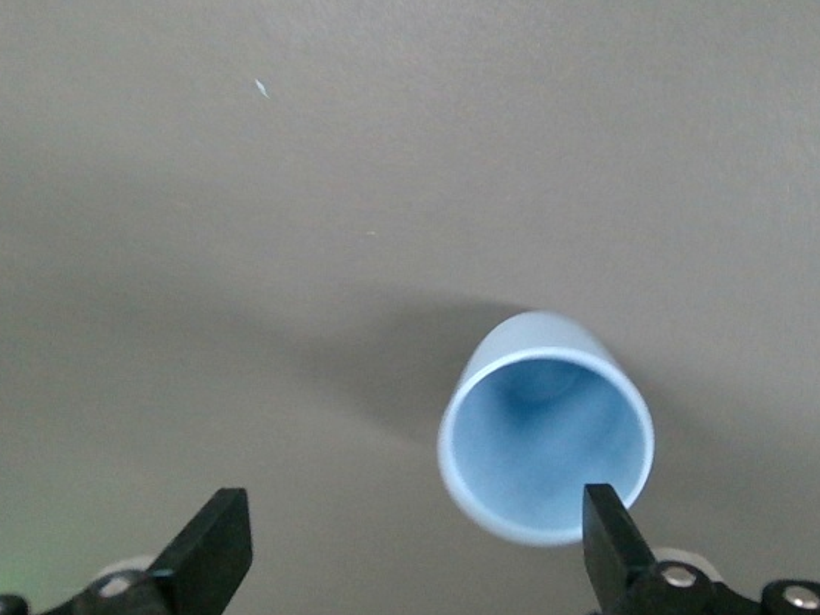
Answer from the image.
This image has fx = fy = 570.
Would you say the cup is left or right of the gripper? right
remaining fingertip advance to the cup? 15.4 cm
